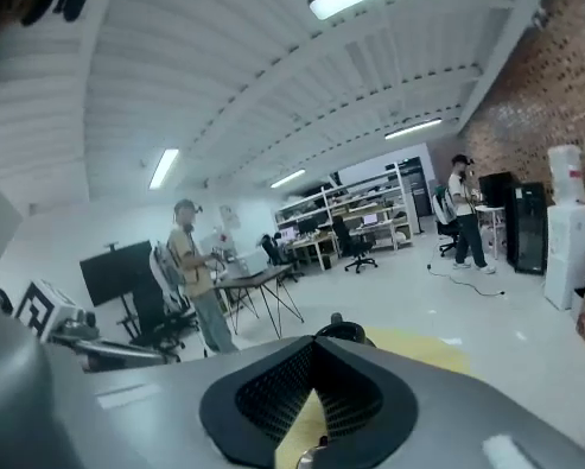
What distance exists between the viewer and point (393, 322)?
57.60 inches

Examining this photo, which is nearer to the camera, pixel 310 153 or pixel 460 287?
pixel 460 287

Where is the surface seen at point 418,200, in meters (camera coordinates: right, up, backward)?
(3.465, 1.052, -4.284)

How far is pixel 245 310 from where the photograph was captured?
10.289 ft

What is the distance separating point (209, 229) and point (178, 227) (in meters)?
2.611

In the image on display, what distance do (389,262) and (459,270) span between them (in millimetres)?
1339

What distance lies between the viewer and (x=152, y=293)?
93.94 inches

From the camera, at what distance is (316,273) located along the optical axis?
12.968 ft

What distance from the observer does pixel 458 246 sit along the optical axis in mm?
1896

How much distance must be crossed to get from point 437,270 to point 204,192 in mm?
5018

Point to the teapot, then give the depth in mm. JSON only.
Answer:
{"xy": [342, 330], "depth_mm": 292}

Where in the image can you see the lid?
(306,466)

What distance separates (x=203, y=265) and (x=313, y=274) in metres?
2.699

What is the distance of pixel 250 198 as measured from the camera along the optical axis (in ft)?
16.738

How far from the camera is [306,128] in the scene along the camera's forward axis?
3221 mm

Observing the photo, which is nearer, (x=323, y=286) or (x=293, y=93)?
(x=293, y=93)

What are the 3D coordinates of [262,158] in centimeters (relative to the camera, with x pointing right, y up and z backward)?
(-69.5, 173.5, -403.1)

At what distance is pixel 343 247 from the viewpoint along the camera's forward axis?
11.150 feet

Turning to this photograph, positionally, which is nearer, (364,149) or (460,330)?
(460,330)
